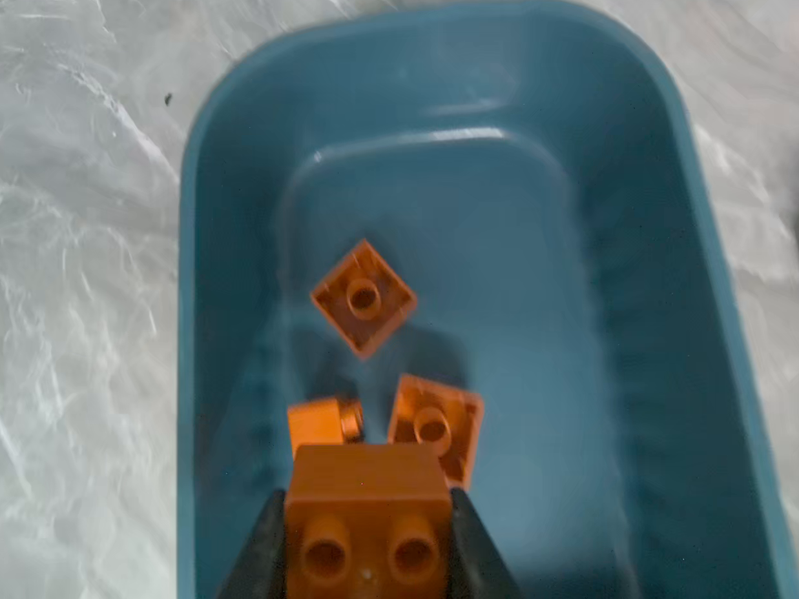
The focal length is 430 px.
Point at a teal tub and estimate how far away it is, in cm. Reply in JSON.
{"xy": [670, 278], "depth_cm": 14.1}
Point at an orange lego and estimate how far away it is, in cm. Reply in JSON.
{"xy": [367, 479], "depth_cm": 8.1}
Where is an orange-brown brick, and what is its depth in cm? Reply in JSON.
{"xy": [367, 520], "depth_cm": 7.4}
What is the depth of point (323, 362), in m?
0.189
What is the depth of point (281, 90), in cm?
16.8
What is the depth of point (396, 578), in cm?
7.3
